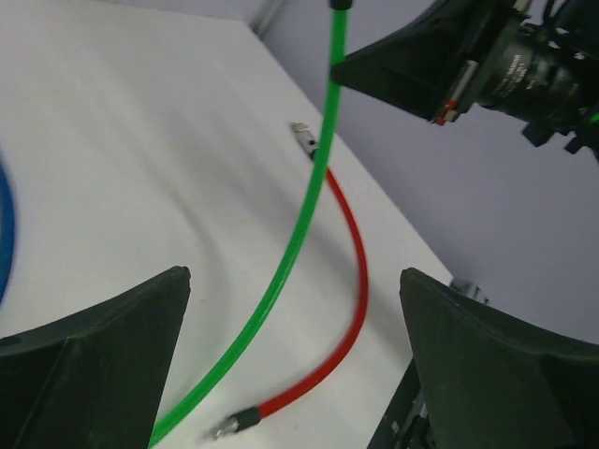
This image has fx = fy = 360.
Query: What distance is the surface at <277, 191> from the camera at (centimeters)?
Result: About 54.4cm.
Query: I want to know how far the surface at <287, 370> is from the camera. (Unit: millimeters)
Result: Approximately 393mm.
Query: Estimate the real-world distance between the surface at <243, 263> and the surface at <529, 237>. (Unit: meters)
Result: Around 0.556m, point to point.
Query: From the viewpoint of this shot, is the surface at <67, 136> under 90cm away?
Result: yes
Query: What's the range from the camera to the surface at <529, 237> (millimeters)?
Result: Depth: 680mm.
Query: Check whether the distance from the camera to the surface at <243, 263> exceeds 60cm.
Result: no
